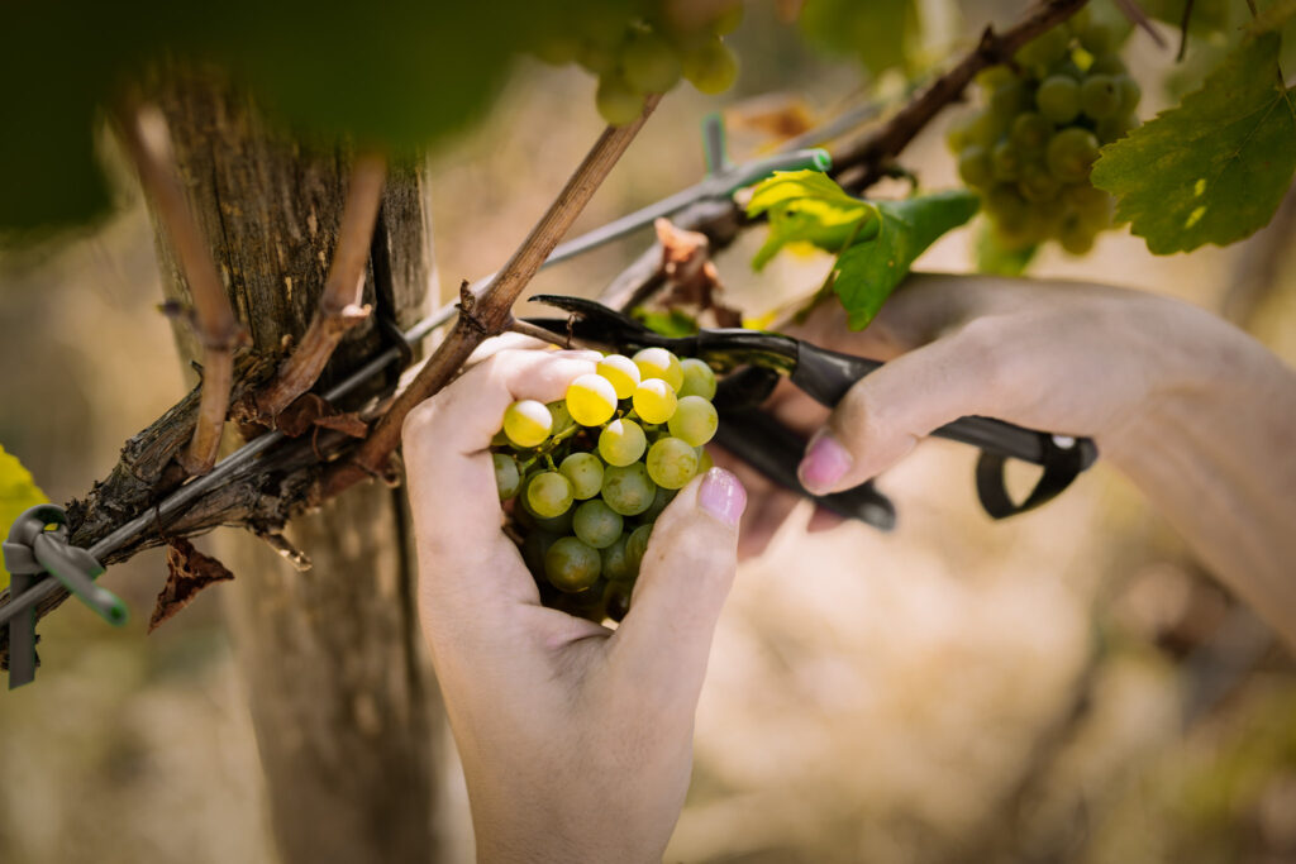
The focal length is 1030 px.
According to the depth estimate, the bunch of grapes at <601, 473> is 0.275 metres from the camera.
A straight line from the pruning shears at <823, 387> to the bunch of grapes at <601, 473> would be 0.080 metres long.
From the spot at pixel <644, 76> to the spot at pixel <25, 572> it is 0.194 metres.
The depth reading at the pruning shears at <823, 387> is 0.313 metres.
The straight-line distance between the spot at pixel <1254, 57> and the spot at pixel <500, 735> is 0.274 metres.
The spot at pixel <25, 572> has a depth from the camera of 0.257 metres.
